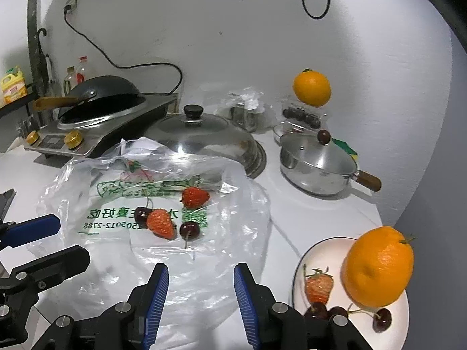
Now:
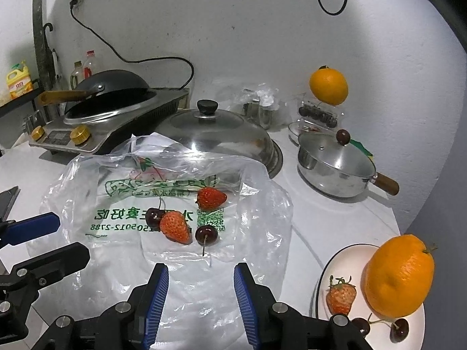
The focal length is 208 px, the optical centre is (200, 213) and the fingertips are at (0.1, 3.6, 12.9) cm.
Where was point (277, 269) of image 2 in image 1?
[253, 259]
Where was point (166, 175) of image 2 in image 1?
[153, 177]
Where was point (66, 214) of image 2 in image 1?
[61, 213]
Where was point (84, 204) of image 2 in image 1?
[77, 205]
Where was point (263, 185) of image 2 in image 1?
[241, 183]
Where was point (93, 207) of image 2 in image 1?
[86, 208]
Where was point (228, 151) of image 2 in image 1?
[214, 153]
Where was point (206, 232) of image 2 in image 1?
[189, 228]
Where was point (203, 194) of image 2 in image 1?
[187, 193]
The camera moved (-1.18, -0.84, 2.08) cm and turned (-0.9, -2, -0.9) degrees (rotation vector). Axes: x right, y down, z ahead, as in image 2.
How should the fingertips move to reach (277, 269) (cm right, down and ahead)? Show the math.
In image 1: (253, 259)
Lens distortion: too large to triangulate
Depth ≈ 18.7 cm
Right of the camera ≈ 7.5 cm
Down from the camera ≈ 5.4 cm
From the fingertips = (right, down, depth) - fingertips = (7.5, 5.4, 18.7) - (0.1, 3.6, 12.9) = (7.4, 1.8, 5.8) cm
Is that point where the fingertips would close? no
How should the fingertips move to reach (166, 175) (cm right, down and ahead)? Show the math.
In image 1: (153, 177)
Lens distortion: small
With the camera's turn undone = (153, 177) rotated by (0.9, 2, 0.9) degrees = (161, 173)
Shift in x = 161 - 166 = -5 px, too small to triangulate
Depth ≈ 28.7 cm
Right of the camera ≈ -4.8 cm
Down from the camera ≈ -5.4 cm
From the fingertips = (right, down, depth) - fingertips = (-4.8, -5.4, 28.7) - (0.1, 3.6, 12.9) = (-4.9, -9.0, 15.8) cm
Is that point where the fingertips would close? no
